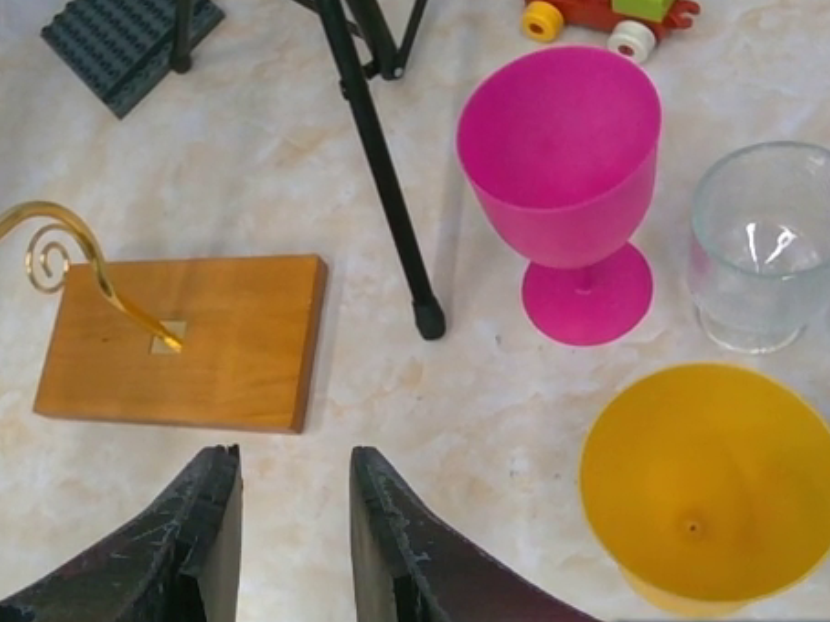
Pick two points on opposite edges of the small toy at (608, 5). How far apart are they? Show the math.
Real size ≈ 10.8 cm
Opposite edges: (526, 2), (699, 9)
Apparent size = √((699 - 526)² + (9 - 2)²) = 173 px
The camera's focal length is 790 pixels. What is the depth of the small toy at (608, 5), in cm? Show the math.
Distance from the camera = focal length × real size / apparent size = 790 × 10.8 / 173 = 49.3 cm
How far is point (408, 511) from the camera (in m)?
0.11
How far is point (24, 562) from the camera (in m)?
0.56
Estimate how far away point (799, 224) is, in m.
0.36
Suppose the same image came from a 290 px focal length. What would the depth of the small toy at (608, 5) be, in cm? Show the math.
Distance from the camera = focal length × real size / apparent size = 290 × 10.8 / 173 = 18.1 cm
